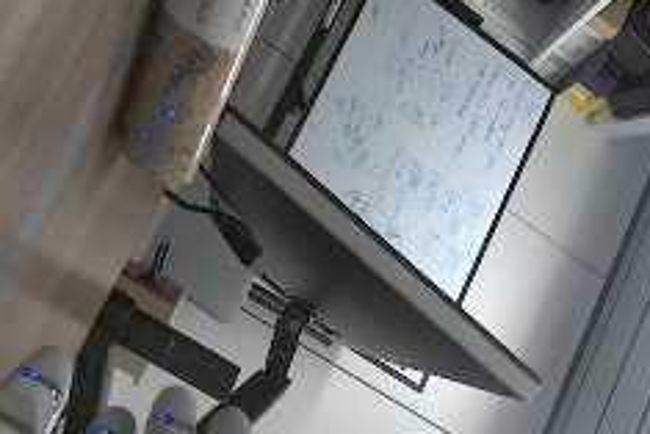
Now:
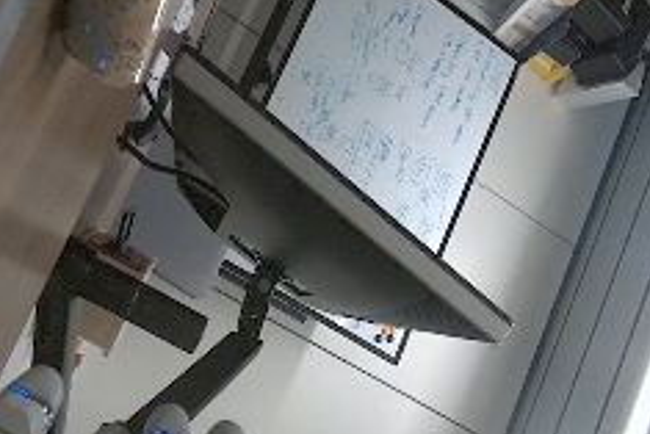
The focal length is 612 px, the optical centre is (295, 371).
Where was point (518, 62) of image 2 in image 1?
[553, 93]
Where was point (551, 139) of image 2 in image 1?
[585, 169]
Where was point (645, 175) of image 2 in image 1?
out of view
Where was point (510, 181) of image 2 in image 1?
[542, 210]
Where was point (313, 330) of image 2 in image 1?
[339, 354]
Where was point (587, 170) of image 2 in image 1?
[621, 201]
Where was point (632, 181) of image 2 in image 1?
out of view
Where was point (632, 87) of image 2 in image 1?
out of view
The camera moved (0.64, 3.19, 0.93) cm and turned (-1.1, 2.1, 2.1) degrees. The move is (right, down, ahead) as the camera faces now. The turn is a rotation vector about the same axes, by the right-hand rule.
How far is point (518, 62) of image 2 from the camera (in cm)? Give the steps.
Match in image 1: (553, 93)
Lens distortion: small, but non-square pixels can throw off triangulation
Estimated depth ≈ 231.7 cm
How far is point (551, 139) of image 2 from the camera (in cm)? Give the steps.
Match in image 1: (585, 169)
Lens distortion: small, but non-square pixels can throw off triangulation
Estimated depth ≈ 254.6 cm
